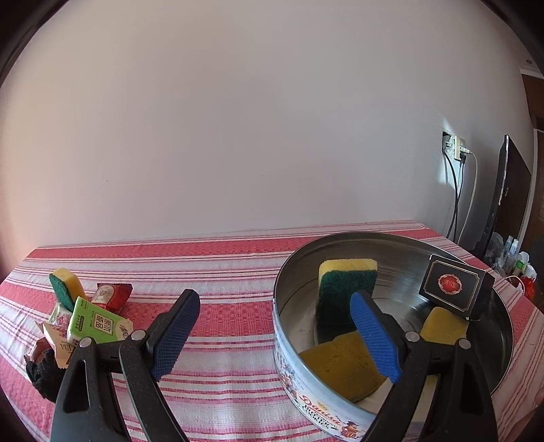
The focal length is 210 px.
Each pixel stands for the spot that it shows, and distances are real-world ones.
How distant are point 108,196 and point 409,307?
54.6cm

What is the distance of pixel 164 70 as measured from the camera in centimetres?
25.4

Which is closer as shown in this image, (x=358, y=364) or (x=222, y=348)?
(x=358, y=364)

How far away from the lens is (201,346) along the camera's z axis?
175 mm

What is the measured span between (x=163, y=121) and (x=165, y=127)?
0.52 inches

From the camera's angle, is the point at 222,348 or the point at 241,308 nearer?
the point at 222,348

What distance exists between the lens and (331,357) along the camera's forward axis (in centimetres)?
12.4

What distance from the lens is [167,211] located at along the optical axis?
0.37 m

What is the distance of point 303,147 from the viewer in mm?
376

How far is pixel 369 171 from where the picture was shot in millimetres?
427

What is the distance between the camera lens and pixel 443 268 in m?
0.18

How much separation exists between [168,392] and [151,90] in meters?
0.44

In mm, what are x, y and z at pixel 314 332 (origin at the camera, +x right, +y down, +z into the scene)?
(41, 95, 186)

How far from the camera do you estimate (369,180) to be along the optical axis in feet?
1.43

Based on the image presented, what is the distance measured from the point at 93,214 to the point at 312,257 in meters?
0.45

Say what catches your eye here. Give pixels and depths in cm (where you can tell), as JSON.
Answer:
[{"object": "box", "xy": [456, 287]}, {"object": "desk", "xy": [221, 258], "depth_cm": 33.2}, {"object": "sponges", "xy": [347, 272], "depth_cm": 17.1}, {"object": "tissue pack", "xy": [97, 323]}]

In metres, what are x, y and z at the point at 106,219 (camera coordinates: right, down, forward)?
(-0.352, -0.033, 0.346)

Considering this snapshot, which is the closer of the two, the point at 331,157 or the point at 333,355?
the point at 333,355
